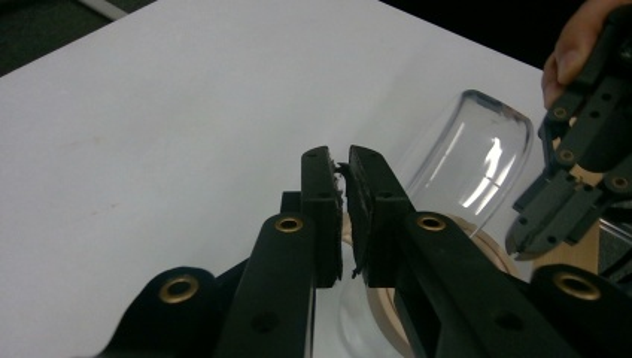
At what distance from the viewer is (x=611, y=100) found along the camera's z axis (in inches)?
5.83

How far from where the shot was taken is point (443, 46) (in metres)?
0.466

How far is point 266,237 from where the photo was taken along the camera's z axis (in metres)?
0.072

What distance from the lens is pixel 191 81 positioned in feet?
1.121

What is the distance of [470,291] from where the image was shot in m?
0.055

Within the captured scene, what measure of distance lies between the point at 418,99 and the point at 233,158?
0.233 m

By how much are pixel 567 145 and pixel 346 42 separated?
0.338 meters

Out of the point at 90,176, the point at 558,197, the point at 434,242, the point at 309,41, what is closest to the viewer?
the point at 434,242

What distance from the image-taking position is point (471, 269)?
0.061 meters

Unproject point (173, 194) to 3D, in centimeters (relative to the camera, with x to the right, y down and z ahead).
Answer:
(-11.6, 1.3, 26.5)

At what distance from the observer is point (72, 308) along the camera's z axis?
0.683 feet

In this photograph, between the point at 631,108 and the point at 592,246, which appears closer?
the point at 631,108

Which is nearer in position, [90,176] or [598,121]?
[598,121]

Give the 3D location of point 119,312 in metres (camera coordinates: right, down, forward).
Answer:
(-0.128, 0.089, 0.211)

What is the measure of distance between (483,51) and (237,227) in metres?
0.443

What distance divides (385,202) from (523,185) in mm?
323

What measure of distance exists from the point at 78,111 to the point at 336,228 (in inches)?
12.50

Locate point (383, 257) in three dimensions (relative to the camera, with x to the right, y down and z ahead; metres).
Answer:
(0.018, 0.021, 0.086)

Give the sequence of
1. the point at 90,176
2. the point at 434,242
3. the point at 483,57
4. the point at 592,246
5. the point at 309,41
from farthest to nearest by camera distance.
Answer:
1. the point at 483,57
2. the point at 309,41
3. the point at 592,246
4. the point at 90,176
5. the point at 434,242

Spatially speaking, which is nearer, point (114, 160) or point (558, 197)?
point (558, 197)

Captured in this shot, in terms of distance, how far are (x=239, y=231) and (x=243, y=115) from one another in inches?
5.06

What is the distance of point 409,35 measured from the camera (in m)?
0.471

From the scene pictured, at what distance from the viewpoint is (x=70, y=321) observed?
204mm
